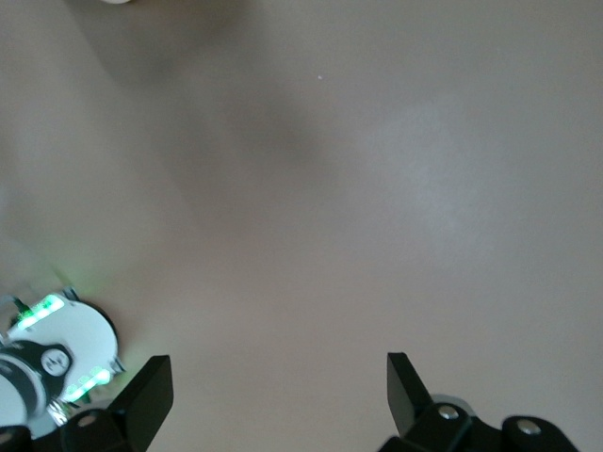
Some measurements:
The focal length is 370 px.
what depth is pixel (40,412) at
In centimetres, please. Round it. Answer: 53 cm
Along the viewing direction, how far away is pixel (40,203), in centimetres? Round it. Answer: 63 cm
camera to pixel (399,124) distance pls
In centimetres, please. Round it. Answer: 49 cm
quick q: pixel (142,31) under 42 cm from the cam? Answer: no
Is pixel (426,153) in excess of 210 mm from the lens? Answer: yes
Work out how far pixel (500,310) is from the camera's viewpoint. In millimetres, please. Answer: 531 mm
